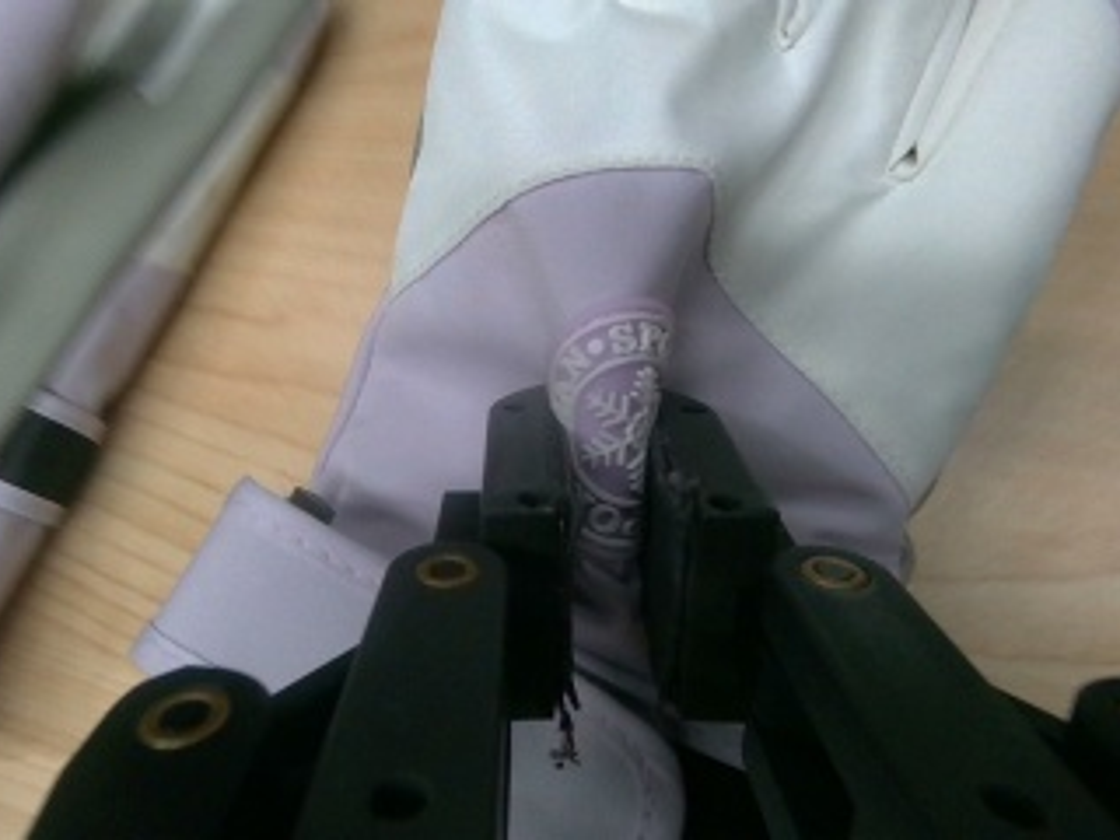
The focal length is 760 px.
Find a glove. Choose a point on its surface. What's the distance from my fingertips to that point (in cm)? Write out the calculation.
Where the fingertips would meet: at (580, 463), depth ≈ 11.2 cm
Glove: at (747, 190), depth ≈ 9.9 cm
Ahead = object depth - fingertip depth = 9.9 - 11.2 = -1.3 cm
Right of the fingertips ≈ 2.1 cm
Down from the fingertips ≈ -3.6 cm
Total distance = sqrt(ahead^2 + right^2 + down^2) = sqrt((-1.3)^2 + 2.1^2 + (-3.6)^2) = 4.4 cm
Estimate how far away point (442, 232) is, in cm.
10.4
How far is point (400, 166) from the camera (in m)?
0.197
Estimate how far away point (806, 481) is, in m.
0.106
